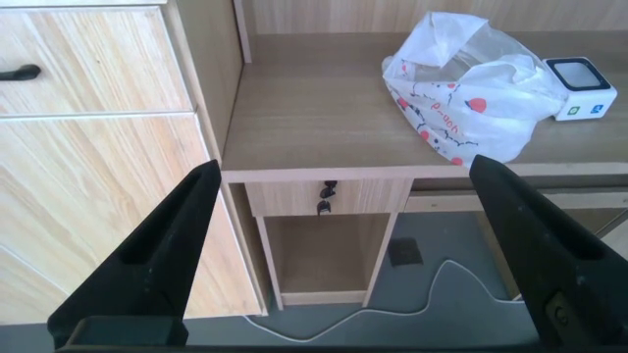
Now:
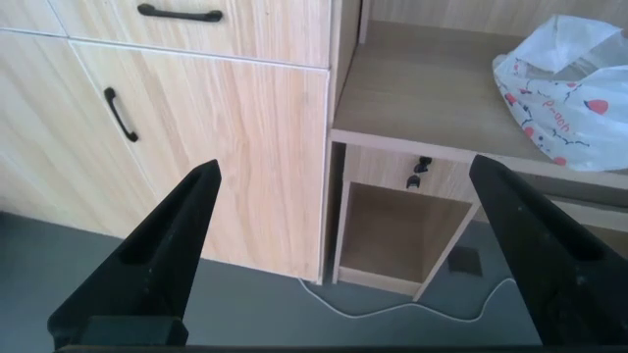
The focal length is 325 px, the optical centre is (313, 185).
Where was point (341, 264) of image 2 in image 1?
[282, 291]
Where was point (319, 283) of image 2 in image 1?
[265, 314]
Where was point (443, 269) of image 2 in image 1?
[383, 269]
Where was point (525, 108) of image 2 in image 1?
[417, 111]
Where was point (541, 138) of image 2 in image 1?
[436, 141]
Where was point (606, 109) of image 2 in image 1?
[485, 107]
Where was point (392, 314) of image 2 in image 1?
[345, 326]
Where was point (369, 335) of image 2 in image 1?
out of view
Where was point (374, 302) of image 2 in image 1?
[324, 319]
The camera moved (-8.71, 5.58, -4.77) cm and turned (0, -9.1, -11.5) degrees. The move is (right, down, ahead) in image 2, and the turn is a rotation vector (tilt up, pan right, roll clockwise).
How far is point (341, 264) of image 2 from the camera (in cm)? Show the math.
In image 1: (282, 291)
Lens distortion: small
Corrected for the turn = (282, 291) rotated by (0, 9.1, 11.5) degrees = (313, 287)
Disparity in x = 313 - 341 = -28 px
Pixels from centre = 313 - 313 = 0 px
Depth = (focal length · move right - pixels from centre · move ahead) / disparity = (325 · (-8.71) - 0 · (-4.77)) / (-28) = (-2830.75 - 0) / (-28) = -2830.75 / (-28) = 101.1 cm
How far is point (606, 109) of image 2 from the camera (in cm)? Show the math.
In image 1: (485, 107)
Lens distortion: small
Corrected for the turn = (485, 107) rotated by (0, 9.1, 11.5) degrees = (572, 144)
Disparity in y = 144 - 109 = 35 px
Pixels from centre = 144 - 185 = -41 px
Depth = (focal length · move down - pixels from centre · move ahead) / disparity = (325 · 5.58 - (-41) · (-4.77)) / 35 = (1813.5 - 195.57) / 35 = 1617.93 / 35 = 46.2 cm
